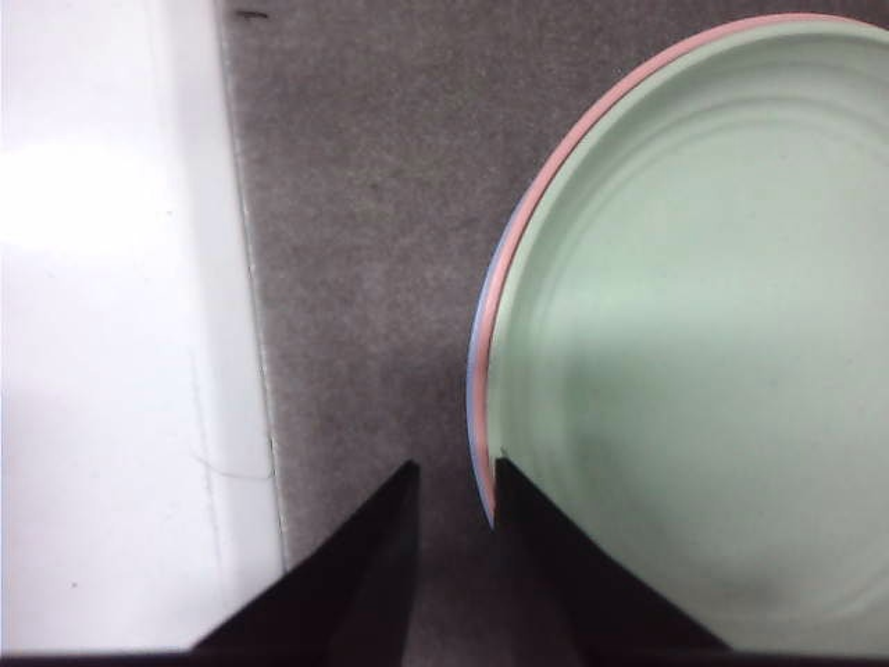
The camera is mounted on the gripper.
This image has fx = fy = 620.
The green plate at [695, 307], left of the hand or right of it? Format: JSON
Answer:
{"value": "right"}
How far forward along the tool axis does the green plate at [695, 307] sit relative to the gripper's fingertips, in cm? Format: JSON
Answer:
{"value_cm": 7.5}
